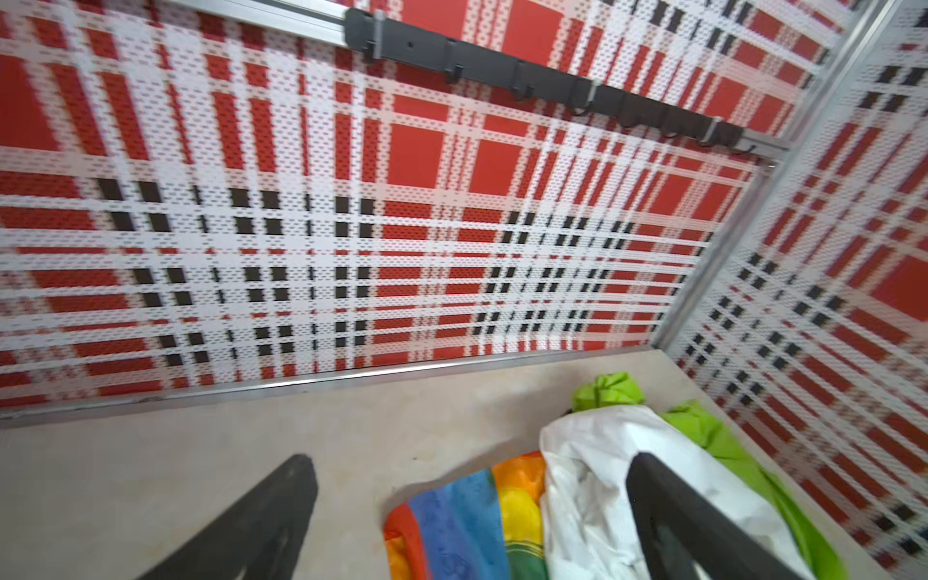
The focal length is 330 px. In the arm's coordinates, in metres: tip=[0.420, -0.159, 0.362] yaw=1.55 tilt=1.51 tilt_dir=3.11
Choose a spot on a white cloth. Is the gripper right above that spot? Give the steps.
White cloth: pixel (591, 443)
Going straight down, the gripper lands: below the picture
Offset right in the picture ≈ 0.182 m
Offset up in the picture ≈ 0.176 m
Picture right, in the arm's axes = (cos(yaw), sin(yaw)) = (cos(1.55), sin(1.55)) = (0.021, 1.000)
Picture up, in the arm's axes = (-sin(yaw), cos(yaw)) = (-1.000, 0.021)
Move = offset right × picture right + offset up × picture up = 0.182 × (0.021, 1.000) + 0.176 × (-1.000, 0.021) = (-0.172, 0.186) m
Goal = tip + move = (0.420, -0.159) + (-0.172, 0.186) = (0.248, 0.027) m
Distance to move = √((-0.172)² + 0.186²) = 0.253 m
Lined up (within 0.02 m)? 0.253 ≥ 0.02, so no
